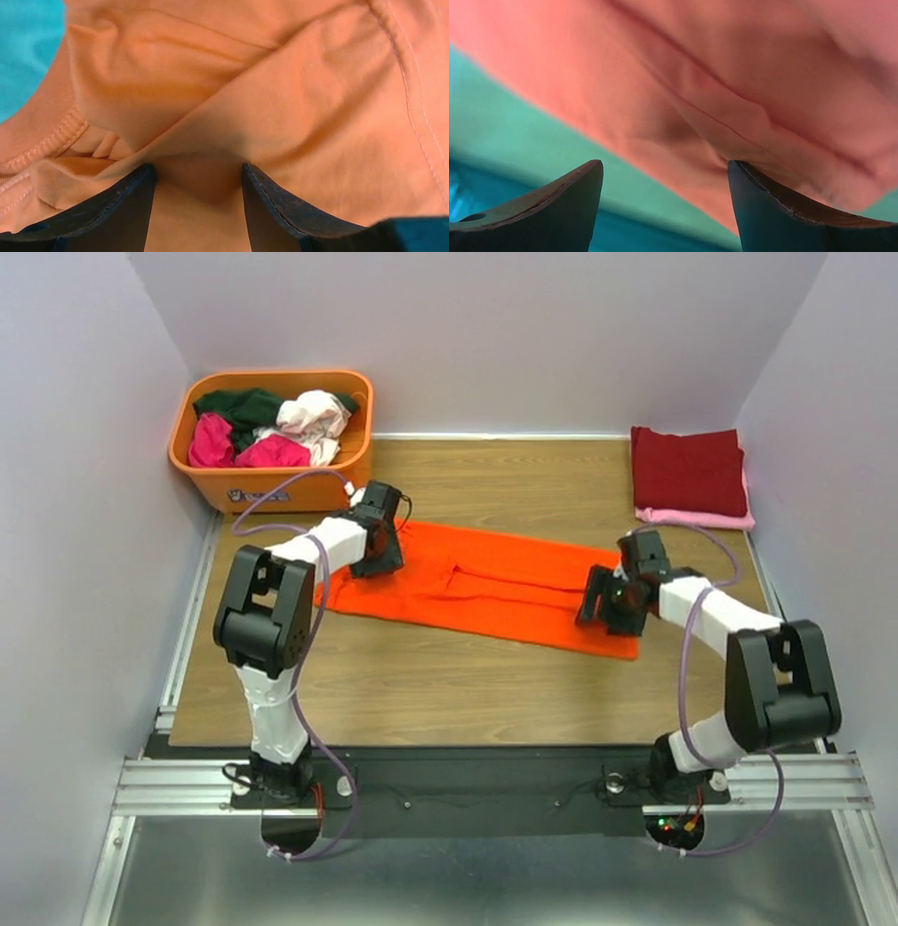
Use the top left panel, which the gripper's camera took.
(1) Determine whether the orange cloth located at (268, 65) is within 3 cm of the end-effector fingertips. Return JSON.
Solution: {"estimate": false}
